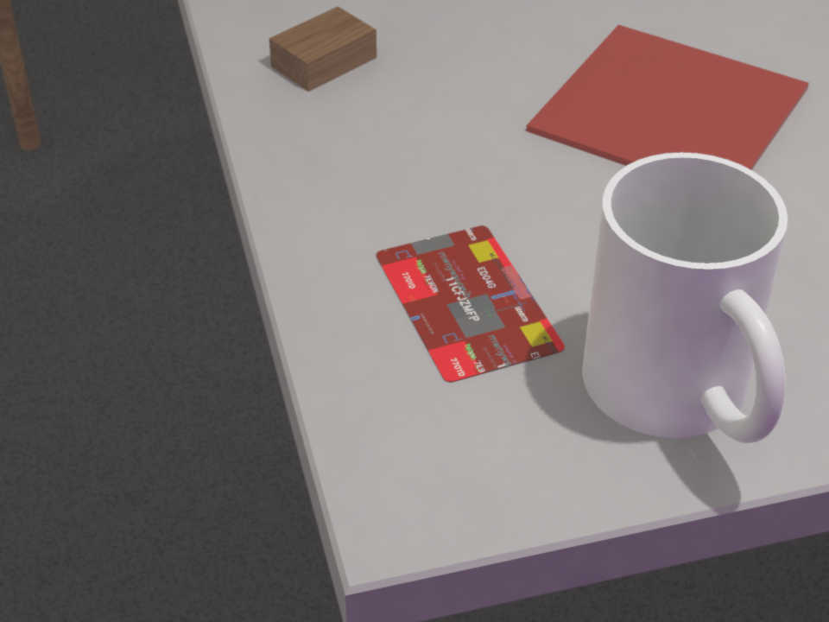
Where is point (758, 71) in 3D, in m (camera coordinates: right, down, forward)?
(0.177, -0.123, 0.728)

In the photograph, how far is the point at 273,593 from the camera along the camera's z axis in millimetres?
1393

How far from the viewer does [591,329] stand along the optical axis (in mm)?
549

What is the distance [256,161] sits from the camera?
2.225ft

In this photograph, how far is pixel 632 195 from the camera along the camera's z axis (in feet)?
1.775

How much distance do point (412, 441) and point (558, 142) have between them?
0.675 feet

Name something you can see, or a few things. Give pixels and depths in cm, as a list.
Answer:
- card [468,303]: 60.5 cm
- block [323,48]: 71.8 cm

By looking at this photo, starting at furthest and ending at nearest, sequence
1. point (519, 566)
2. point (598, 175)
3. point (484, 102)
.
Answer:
1. point (484, 102)
2. point (598, 175)
3. point (519, 566)

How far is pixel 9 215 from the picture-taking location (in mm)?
1815

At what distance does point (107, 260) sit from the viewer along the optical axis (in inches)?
68.99

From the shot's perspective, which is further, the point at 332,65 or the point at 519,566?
the point at 332,65

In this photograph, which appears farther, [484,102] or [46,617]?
[46,617]

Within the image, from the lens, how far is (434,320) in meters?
0.597

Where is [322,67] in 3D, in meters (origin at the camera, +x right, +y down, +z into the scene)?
(-0.047, -0.123, 0.718)

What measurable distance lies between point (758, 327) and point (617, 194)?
7.8cm

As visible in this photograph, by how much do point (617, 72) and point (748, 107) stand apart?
0.226 feet

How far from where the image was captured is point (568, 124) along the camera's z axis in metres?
0.694

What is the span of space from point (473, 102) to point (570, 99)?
4.8 centimetres
